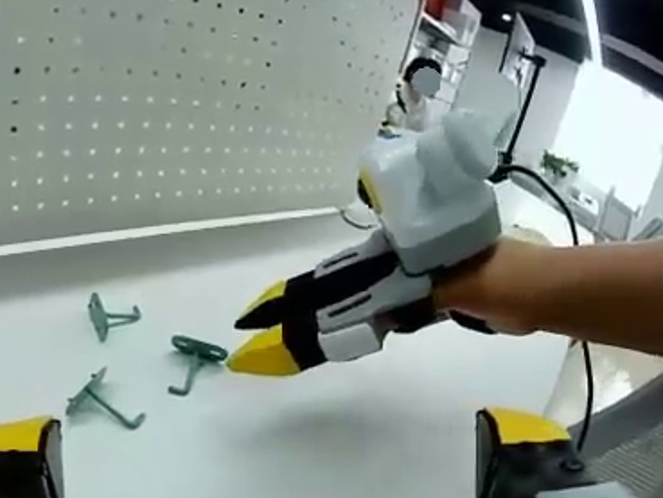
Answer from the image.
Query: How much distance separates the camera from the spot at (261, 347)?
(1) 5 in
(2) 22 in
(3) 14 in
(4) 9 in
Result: 4
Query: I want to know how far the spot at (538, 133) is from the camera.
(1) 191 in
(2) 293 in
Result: 1
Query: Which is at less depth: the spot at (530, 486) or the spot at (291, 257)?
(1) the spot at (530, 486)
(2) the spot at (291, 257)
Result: 1
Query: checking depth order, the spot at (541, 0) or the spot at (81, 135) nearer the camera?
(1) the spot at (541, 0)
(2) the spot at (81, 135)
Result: 2
